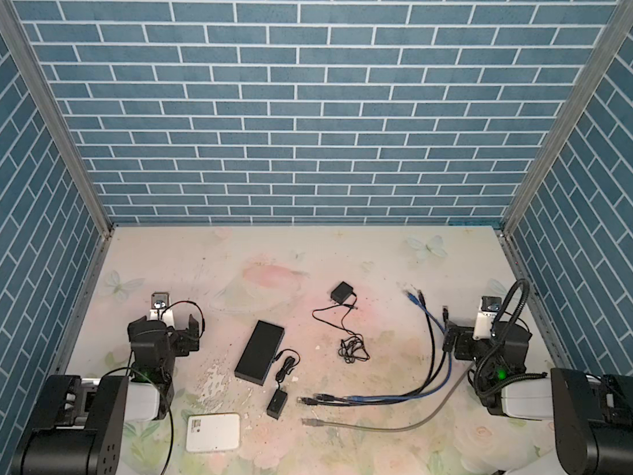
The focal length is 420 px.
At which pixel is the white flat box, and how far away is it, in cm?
(204, 431), 84.4 cm
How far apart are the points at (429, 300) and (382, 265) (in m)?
0.157
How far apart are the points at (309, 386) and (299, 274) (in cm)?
31.5
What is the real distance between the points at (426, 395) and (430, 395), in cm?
0.9
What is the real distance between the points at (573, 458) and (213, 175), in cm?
96.8
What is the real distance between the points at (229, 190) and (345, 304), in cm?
45.5
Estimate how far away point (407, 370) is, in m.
0.955
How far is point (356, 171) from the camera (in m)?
1.134
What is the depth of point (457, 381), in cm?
93.4
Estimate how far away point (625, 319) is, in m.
0.843
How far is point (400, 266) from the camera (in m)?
1.164
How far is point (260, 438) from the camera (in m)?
0.857
